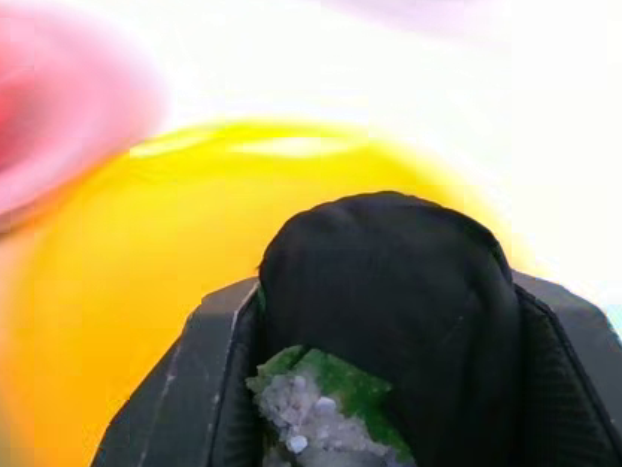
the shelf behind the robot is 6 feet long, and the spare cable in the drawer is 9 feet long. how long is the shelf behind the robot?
6 feet
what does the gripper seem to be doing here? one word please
holding
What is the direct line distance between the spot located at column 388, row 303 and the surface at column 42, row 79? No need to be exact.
~12 in.
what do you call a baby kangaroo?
a joey
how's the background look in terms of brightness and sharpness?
very bright, washed out and blurry
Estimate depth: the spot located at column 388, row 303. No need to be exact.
~3 in.
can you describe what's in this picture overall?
a smooth black rounded shape sits between two dark gripper fingers, with something green and whitish, a bit crystal-like, in front of it. behind that there's a big yellow-orange rounded thing and a pink rounded thing on a mostly white background. it's hard to say exactly what the objects are.
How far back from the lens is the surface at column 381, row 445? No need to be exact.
~3 in.
